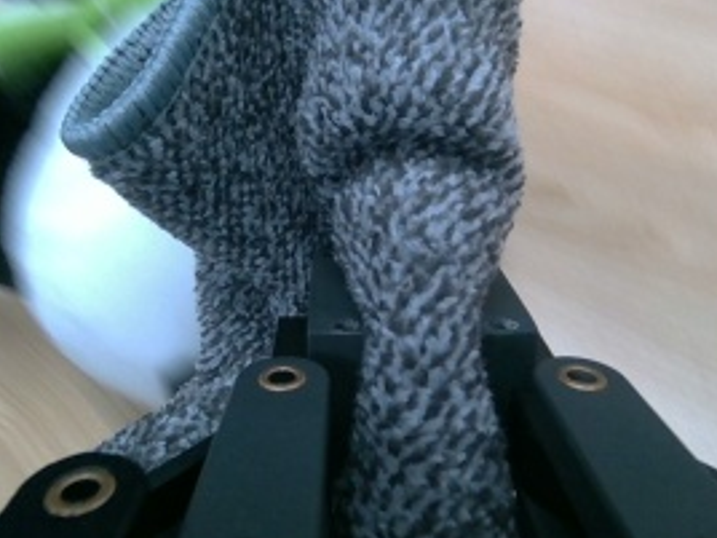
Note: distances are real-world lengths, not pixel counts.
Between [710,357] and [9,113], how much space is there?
0.24 meters

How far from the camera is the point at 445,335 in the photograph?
0.07 metres

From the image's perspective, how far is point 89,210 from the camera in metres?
0.18

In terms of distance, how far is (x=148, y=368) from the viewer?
0.19 m

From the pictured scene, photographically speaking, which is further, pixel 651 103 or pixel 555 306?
pixel 651 103

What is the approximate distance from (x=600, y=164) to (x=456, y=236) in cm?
17.9

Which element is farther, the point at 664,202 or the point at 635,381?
the point at 664,202

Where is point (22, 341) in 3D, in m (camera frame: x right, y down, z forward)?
(-0.151, 0.032, 0.258)

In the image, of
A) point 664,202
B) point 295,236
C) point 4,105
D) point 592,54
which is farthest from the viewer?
point 592,54

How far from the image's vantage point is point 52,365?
0.25 meters

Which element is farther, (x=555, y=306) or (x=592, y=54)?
(x=592, y=54)

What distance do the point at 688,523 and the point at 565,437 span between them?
1.4cm

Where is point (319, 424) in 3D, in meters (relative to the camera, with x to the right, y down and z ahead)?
(-0.004, 0.017, 0.063)

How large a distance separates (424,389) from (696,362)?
0.15m

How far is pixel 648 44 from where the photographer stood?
0.850ft

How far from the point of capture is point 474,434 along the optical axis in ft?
0.24

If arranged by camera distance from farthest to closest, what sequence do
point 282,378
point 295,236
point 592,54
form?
point 592,54 > point 295,236 > point 282,378

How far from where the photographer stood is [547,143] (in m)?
0.24

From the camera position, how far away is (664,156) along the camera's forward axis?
228 mm

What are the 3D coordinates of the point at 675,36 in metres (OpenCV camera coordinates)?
(0.141, -0.104, 0.257)

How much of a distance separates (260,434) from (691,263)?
0.628ft

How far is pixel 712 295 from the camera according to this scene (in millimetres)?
197
